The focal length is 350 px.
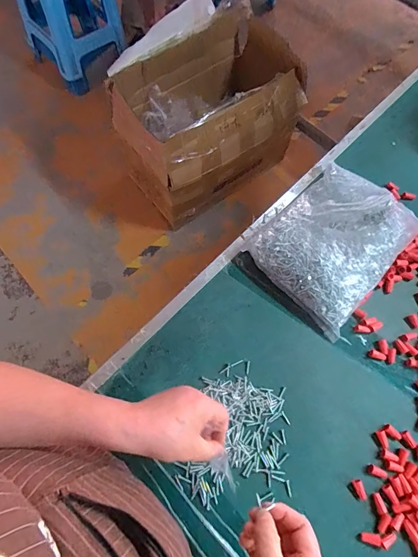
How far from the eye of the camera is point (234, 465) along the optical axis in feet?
1.611

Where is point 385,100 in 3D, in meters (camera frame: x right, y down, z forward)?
(0.393, -0.397, 0.759)

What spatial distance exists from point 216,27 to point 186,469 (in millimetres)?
1409

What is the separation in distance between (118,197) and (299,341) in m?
1.161

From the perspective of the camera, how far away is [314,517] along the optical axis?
1.539ft

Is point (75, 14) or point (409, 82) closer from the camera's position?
point (409, 82)

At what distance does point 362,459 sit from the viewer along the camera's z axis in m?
0.501

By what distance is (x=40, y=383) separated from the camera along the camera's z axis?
36.6 centimetres

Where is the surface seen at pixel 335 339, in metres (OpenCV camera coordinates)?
(0.198, 0.095, 0.557)

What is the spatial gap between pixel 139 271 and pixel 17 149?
827 mm

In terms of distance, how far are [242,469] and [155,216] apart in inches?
44.87

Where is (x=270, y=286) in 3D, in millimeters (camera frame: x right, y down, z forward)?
(103, 13, 591)

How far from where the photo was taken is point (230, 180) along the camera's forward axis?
1.397m

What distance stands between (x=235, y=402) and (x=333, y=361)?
0.165 metres

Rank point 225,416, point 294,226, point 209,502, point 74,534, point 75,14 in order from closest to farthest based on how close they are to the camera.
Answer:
point 74,534 → point 225,416 → point 209,502 → point 294,226 → point 75,14

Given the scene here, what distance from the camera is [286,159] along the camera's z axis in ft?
5.562

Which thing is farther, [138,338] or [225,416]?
[138,338]

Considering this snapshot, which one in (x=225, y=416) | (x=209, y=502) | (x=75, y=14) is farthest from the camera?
(x=75, y=14)

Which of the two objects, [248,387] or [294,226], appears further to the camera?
[294,226]

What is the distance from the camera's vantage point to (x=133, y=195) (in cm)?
146.4

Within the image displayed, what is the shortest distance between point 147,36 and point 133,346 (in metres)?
1.064

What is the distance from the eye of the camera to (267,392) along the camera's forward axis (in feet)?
1.729

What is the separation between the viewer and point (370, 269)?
563 millimetres
